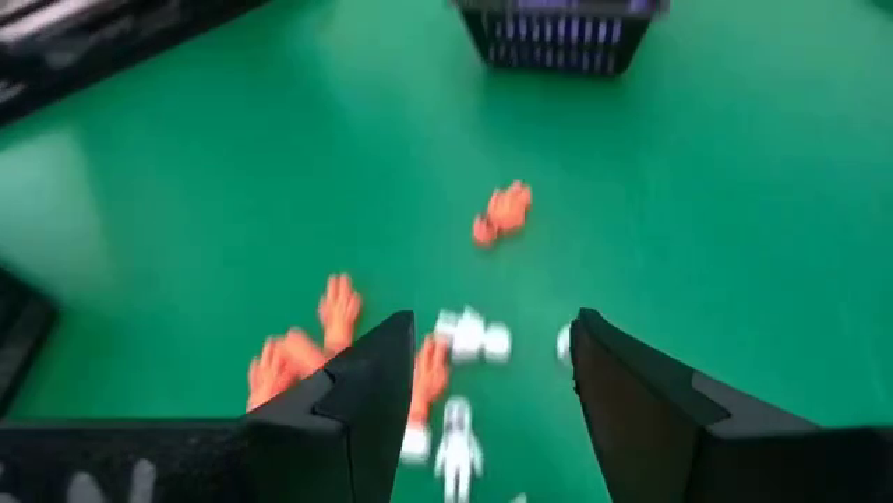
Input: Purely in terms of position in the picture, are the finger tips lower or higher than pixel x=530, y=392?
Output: Higher.
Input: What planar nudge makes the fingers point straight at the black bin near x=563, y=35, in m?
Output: 0.051 m right, then 0.080 m up.
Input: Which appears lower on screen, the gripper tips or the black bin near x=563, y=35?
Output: The gripper tips.
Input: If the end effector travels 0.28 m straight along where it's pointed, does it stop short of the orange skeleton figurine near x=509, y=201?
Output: Nope.
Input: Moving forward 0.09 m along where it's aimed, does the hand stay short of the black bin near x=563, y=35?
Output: Yep.
